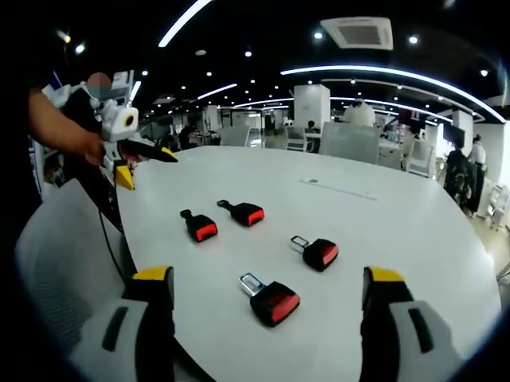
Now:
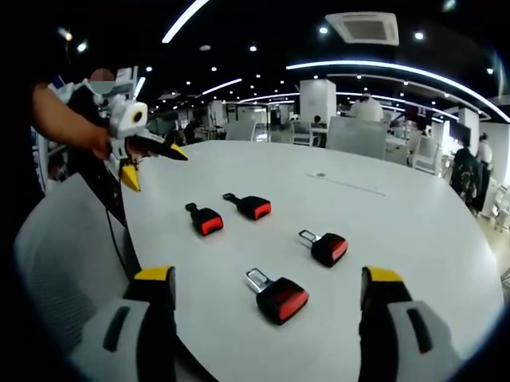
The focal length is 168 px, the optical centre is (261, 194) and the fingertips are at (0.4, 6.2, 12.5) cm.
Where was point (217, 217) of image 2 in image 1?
[211, 224]
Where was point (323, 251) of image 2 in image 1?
[314, 256]
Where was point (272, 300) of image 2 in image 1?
[265, 303]
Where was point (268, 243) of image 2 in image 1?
[261, 249]
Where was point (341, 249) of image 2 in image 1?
[332, 254]
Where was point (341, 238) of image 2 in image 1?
[332, 243]
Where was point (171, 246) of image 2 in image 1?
[166, 252]
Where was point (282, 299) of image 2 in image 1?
[274, 302]
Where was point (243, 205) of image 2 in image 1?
[237, 212]
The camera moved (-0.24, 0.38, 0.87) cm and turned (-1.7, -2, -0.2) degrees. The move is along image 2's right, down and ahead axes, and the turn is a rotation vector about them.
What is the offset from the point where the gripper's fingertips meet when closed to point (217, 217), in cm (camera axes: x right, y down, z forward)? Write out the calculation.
Same point in image 1: (211, 224)
Lens distortion: small
Without the rotation = (211, 224) rotated by (1.7, 2, 0.2) degrees = (217, 218)
Shift in y = 218 - 217 = 1 px, too small to triangulate
Depth by eye ~ 31.4 cm
Right of the camera ~ -8.4 cm
Down from the camera ~ 4.4 cm
From the fingertips = (right, down, depth) - fingertips = (-8.4, 4.4, 31.4) - (0.4, 6.2, 12.5) = (-8.8, -1.8, 18.9) cm
Between the fingers? no
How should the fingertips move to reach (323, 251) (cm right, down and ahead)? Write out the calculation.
Same point in image 1: (314, 256)
Lens distortion: small
Without the rotation = (314, 256) rotated by (1.7, 2, 0.2) degrees = (320, 251)
Shift in x = 320 - 323 = -3 px, too small to triangulate
Depth by eye ~ 22.8 cm
Right of the camera ~ 9.2 cm
Down from the camera ~ 8.5 cm
From the fingertips = (right, down, depth) - fingertips = (9.2, 8.5, 22.8) - (0.4, 6.2, 12.5) = (8.8, 2.3, 10.3) cm
Between the fingers? no
